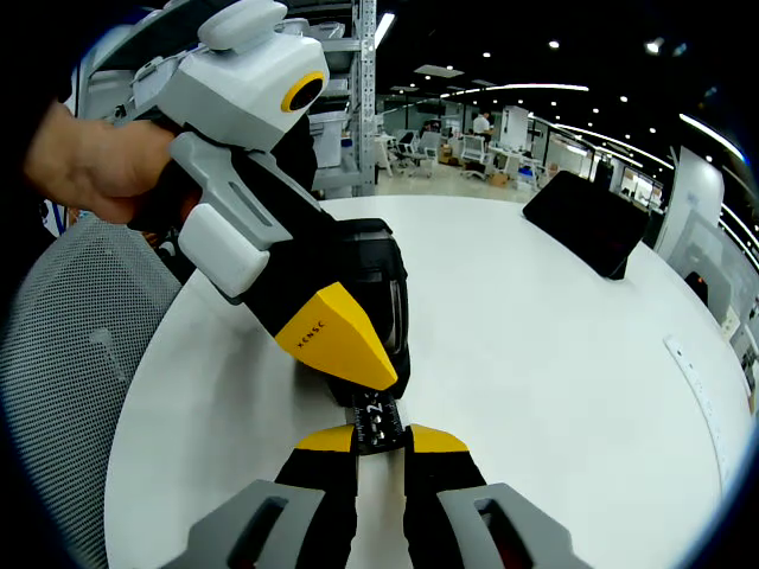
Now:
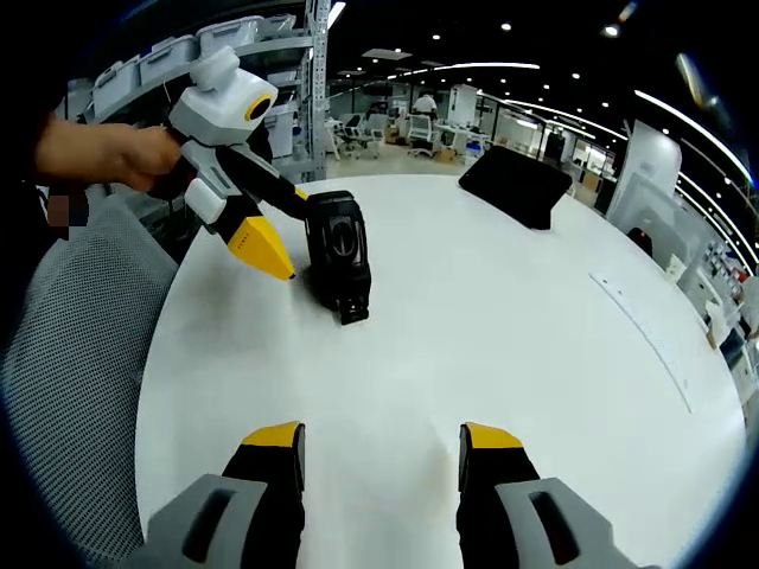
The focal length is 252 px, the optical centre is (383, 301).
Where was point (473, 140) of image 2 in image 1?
[525, 165]
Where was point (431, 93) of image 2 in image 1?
[483, 113]
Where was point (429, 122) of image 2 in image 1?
[483, 144]
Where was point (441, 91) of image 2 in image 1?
[494, 113]
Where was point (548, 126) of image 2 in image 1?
[597, 153]
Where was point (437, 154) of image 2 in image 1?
[489, 177]
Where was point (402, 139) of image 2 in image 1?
[455, 159]
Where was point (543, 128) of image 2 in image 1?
[593, 155]
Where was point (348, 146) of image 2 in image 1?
[401, 163]
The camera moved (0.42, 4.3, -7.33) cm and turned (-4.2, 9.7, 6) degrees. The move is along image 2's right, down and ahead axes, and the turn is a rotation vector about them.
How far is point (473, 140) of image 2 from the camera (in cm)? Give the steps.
Same point in image 1: (525, 165)
Lens distortion: too large to triangulate
Estimated depth ~ 326.6 cm
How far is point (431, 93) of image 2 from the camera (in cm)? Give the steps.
Same point in image 1: (483, 113)
Lens distortion: too large to triangulate
Estimated depth ~ 379.4 cm
